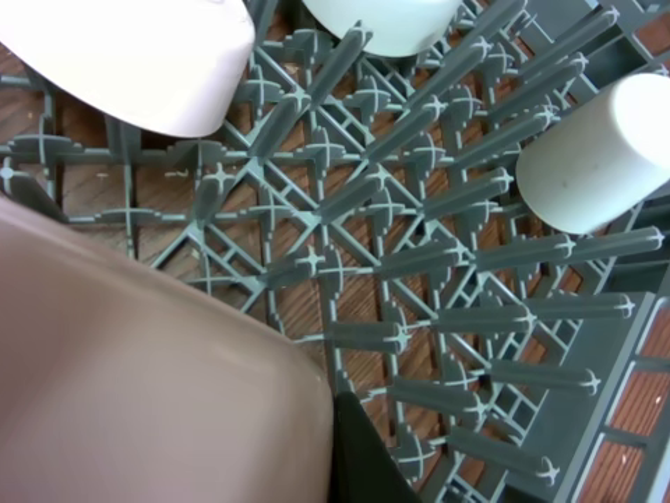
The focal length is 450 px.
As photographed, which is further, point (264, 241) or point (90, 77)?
point (264, 241)

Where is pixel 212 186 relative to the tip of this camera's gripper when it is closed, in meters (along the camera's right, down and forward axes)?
(-0.049, -0.062, 0.095)

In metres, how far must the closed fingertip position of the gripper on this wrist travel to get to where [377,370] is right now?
0.199

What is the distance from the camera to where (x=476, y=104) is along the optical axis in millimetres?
323

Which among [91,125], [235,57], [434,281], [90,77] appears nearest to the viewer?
[90,77]

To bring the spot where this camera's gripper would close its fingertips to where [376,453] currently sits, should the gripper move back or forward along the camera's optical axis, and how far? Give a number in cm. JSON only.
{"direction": "back", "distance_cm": 2.8}

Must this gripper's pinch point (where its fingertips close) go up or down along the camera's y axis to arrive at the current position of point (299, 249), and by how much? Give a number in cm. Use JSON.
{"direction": "up", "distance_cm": 3.6}

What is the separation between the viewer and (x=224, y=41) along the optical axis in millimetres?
179

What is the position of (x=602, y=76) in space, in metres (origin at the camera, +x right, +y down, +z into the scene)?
(0.204, -0.134, 0.349)

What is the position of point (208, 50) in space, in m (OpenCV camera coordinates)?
(-0.049, -0.078, 0.174)

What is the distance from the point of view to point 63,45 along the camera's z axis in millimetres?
150

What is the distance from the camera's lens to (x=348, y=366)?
28.0 cm

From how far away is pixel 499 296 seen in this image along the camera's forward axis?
12.68 inches

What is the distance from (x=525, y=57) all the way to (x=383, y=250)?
0.666 feet

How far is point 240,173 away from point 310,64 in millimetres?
89

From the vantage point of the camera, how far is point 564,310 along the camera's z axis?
0.979ft

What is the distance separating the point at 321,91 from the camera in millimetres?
268

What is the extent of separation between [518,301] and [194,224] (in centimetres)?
22.6

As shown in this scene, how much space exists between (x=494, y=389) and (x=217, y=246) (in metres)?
0.204

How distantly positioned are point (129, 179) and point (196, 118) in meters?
0.075

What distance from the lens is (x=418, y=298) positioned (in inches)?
11.64

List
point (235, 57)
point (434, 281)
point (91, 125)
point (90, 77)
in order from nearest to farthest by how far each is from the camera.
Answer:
1. point (90, 77)
2. point (235, 57)
3. point (91, 125)
4. point (434, 281)

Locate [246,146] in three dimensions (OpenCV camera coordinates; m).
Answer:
(-0.052, -0.062, 0.264)

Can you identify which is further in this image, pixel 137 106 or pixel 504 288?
pixel 504 288

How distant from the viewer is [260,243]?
10.59 inches

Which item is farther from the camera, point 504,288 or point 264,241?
point 504,288

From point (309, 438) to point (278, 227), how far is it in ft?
0.697
